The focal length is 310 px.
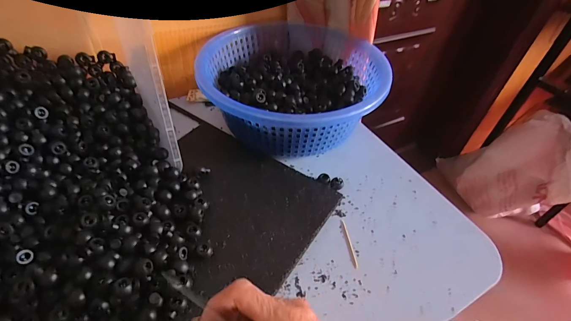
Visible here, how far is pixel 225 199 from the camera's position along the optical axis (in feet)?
1.28

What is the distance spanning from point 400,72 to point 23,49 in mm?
1157

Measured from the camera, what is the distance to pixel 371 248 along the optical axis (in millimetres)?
361

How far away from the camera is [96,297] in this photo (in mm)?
279

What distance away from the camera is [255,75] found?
1.586 feet

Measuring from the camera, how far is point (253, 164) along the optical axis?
0.43 meters

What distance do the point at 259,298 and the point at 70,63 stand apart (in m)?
0.39

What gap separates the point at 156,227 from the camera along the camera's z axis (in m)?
0.33

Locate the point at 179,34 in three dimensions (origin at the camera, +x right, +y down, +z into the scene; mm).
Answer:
(-169, -201, 490)

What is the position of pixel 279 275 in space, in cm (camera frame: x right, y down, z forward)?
(-0.6, 12.0, 32.3)

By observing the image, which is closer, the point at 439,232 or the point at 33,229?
the point at 33,229

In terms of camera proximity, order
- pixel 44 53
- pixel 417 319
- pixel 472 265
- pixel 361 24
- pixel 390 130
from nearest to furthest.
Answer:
pixel 417 319
pixel 472 265
pixel 44 53
pixel 361 24
pixel 390 130

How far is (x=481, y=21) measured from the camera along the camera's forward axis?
1.08 meters

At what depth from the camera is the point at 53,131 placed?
37.2 centimetres

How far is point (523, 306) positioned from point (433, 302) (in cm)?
136.8

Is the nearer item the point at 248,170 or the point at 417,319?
the point at 417,319

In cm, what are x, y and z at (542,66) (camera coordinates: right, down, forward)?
(94.0, -34.2, 112.8)

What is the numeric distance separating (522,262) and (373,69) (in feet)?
4.41

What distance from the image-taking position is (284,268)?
32.8cm

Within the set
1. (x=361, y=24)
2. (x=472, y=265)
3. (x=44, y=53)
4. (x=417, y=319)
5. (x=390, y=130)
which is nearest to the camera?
(x=417, y=319)

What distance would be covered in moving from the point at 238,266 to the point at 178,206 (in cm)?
10.4

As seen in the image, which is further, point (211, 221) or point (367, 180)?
point (367, 180)

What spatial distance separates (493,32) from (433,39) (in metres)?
0.19
